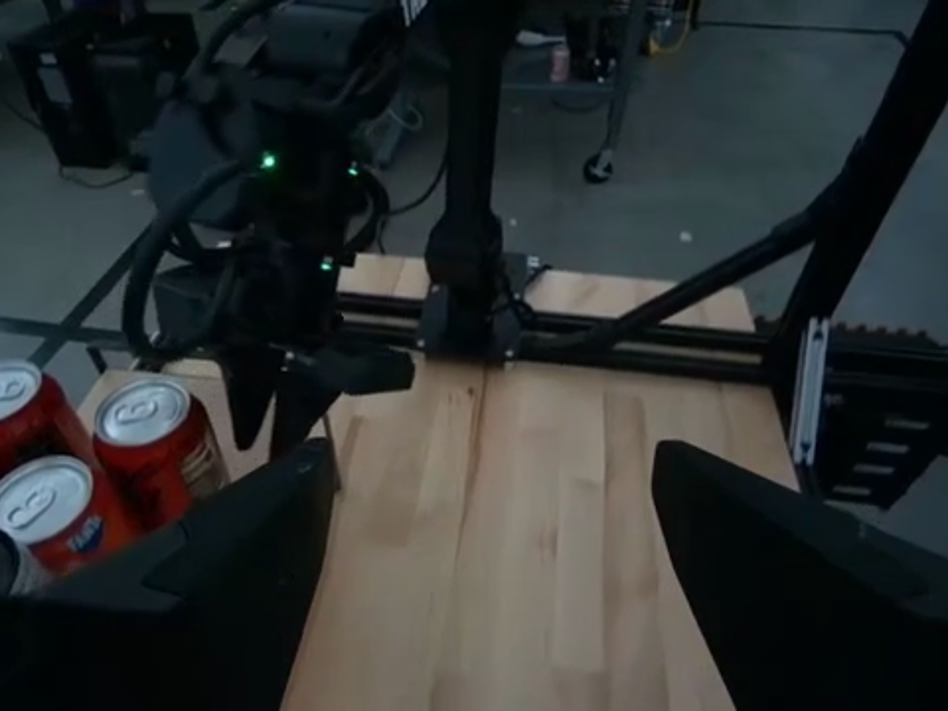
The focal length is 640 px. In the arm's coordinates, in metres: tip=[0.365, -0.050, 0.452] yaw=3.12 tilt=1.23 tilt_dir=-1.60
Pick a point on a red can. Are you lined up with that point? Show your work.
Red can: at (157, 451)
Going straight down, the gripper lands: below the picture
Offset right in the picture ≈ -0.166 m
Offset up in the picture ≈ 0.167 m
Picture right, in the arm's axes = (cos(yaw), sin(yaw)) = (cos(3.12), sin(3.12)) = (-1.000, 0.022)
Picture up, in the arm's axes = (-sin(yaw), cos(yaw)) = (-0.022, -1.000)
Move = offset right × picture right + offset up × picture up = -0.166 × (-1.000, 0.022) + 0.167 × (-0.022, -1.000) = (0.162, -0.171) m
Target = tip + move = (0.365, -0.050) + (0.162, -0.171) = (0.527, -0.221) m
Length of the move = √(0.162² + (-0.171)²) = 0.236 m
Lined up (within 0.02 m)? 0.236 ≥ 0.02, so no
